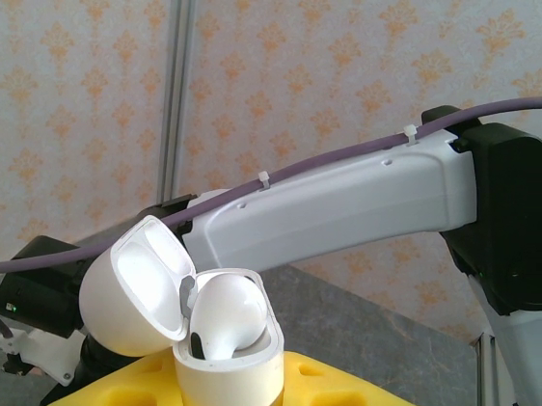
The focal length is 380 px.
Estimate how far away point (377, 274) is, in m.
0.74
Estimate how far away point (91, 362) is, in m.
0.32
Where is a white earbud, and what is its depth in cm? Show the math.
Position in the image: (230, 311)
Edge pixels: (190, 316), (266, 316)
Size in the image = 266 - 190 = 76 px
Real size ~ 1.4 cm
Depth = focal length * real size / size in the image = 380 * 1.4 / 76 = 7.0 cm
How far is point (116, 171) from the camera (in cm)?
79.1
